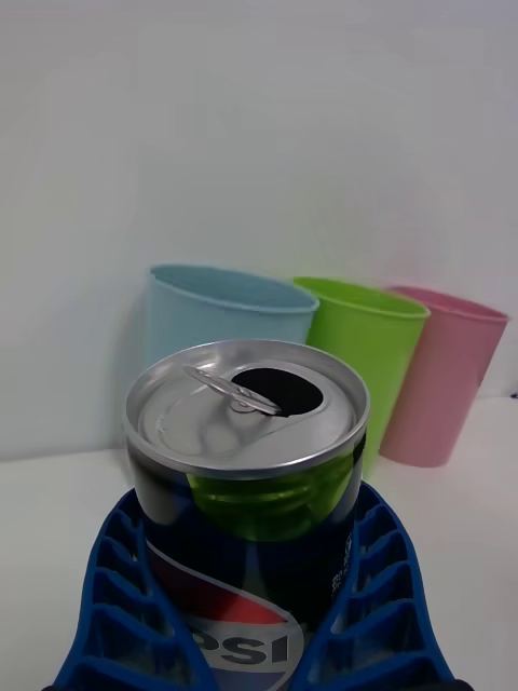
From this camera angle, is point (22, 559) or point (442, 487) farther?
point (442, 487)

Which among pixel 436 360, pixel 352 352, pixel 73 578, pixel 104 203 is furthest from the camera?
pixel 436 360

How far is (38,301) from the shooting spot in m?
0.405

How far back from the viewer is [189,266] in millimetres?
454

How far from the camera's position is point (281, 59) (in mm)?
432

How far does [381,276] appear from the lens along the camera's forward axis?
618mm

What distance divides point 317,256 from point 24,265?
33.5 cm

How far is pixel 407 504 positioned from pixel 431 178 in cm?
43.8

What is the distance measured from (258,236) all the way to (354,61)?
0.726 feet

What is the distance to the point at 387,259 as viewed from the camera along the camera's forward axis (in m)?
0.610

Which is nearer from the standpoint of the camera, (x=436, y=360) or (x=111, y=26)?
(x=111, y=26)

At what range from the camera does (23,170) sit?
1.187ft

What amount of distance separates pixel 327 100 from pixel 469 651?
21.23 inches

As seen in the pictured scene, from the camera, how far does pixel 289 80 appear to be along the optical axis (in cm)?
44.4

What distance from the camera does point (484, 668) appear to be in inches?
12.28

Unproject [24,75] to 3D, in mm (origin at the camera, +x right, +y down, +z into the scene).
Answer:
(-188, -220, 339)

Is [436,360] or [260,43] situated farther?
[436,360]

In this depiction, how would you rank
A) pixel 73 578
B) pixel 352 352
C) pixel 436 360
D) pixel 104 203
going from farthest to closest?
pixel 436 360, pixel 352 352, pixel 104 203, pixel 73 578

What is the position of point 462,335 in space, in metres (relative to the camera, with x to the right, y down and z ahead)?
(0.254, -0.016, 0.523)

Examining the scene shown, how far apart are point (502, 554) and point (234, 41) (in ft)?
1.913

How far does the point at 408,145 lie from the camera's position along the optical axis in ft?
1.807

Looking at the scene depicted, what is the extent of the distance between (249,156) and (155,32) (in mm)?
136

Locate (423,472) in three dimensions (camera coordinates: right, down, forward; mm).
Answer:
(228, 171, 579)
